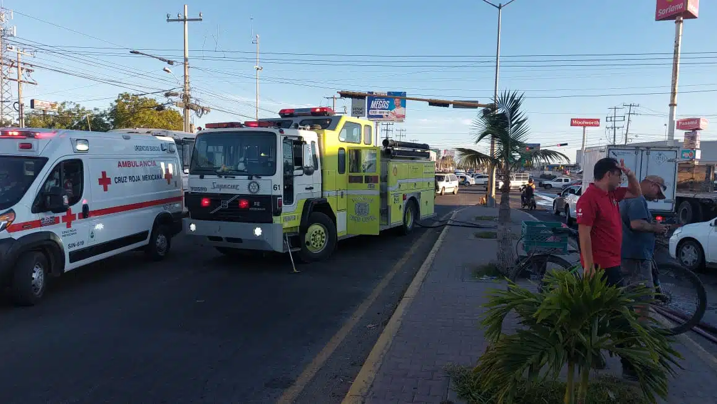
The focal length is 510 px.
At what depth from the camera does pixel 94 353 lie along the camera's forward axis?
534 centimetres

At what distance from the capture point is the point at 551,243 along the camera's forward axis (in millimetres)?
7024

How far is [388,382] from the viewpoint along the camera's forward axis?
14.7 feet

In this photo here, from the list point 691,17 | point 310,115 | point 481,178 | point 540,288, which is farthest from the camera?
point 481,178

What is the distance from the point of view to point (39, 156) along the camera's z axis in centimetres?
739

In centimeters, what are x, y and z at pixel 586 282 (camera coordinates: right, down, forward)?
(153, 54, 341)

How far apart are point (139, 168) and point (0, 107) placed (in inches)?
1662

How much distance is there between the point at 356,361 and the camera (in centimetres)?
531

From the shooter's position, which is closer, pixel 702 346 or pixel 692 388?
pixel 692 388

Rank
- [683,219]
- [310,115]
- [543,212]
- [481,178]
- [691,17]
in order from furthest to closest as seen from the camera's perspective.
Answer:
1. [481,178]
2. [691,17]
3. [543,212]
4. [683,219]
5. [310,115]

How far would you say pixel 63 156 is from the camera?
771 centimetres

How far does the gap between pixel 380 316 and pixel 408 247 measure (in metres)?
5.85

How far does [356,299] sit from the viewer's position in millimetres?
7708

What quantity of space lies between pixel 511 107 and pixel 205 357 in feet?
20.5

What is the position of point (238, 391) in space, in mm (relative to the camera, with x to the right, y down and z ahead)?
(-1074, 1698, 4544)

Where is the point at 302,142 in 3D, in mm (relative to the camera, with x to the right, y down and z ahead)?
(-1081, -1141, 9726)

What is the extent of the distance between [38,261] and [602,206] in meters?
7.24

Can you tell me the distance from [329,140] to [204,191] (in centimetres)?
282

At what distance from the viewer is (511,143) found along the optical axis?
866 cm

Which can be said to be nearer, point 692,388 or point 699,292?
point 692,388

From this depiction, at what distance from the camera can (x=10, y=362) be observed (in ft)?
16.7

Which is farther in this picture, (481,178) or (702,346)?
(481,178)

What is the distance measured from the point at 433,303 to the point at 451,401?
9.86 ft
